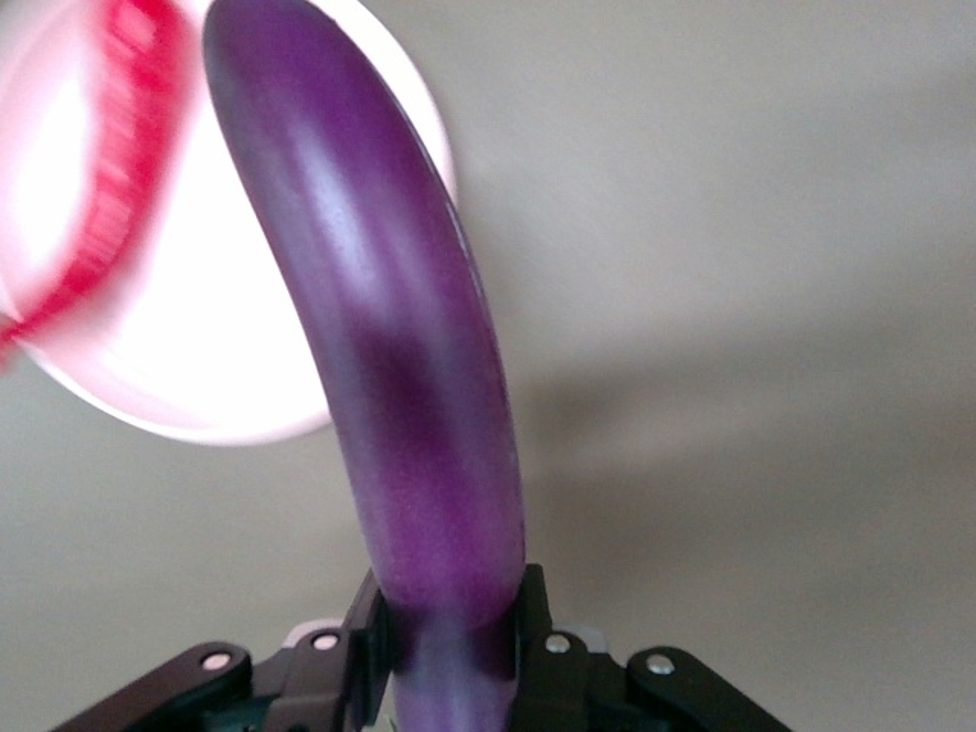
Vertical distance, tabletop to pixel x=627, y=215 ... 0 cm.
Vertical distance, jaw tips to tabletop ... 11 cm.
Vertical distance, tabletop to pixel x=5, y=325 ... 4 cm.
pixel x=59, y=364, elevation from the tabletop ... 3 cm.
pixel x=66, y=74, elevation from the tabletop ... 2 cm.
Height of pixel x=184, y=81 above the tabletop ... 2 cm.
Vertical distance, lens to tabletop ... 27 cm.
